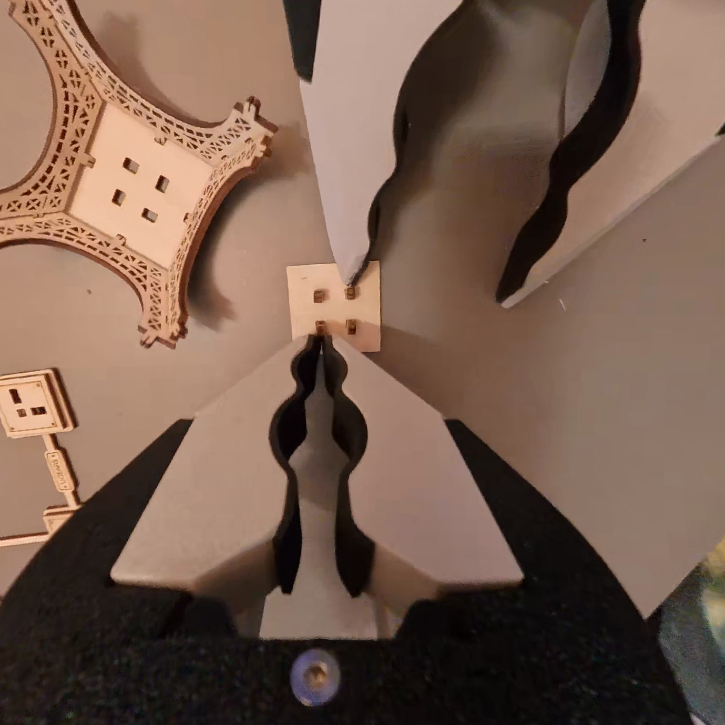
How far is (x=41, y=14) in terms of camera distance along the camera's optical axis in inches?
4.11

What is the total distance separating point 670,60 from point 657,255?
0.294 ft

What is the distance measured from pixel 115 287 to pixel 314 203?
0.08 metres

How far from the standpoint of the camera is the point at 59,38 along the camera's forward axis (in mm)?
109

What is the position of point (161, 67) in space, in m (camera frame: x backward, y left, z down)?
(-0.129, 0.063, -0.090)

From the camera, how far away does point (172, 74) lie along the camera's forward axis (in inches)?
5.11

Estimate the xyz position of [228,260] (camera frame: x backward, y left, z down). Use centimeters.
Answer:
(-14.6, 4.8, -3.5)

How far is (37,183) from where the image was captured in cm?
12.2

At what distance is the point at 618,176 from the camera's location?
0.338ft

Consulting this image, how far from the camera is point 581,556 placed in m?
0.07

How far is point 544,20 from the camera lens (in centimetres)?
13.8

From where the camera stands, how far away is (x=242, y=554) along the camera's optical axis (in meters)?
0.06

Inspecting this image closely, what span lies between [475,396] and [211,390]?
10.2 centimetres

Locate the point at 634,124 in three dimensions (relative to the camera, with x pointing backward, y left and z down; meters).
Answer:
(-0.094, -0.053, -0.047)

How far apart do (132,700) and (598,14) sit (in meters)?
0.18

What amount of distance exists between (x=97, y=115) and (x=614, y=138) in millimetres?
140

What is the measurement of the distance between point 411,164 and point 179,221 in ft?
0.26

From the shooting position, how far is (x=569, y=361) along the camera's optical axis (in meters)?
0.17
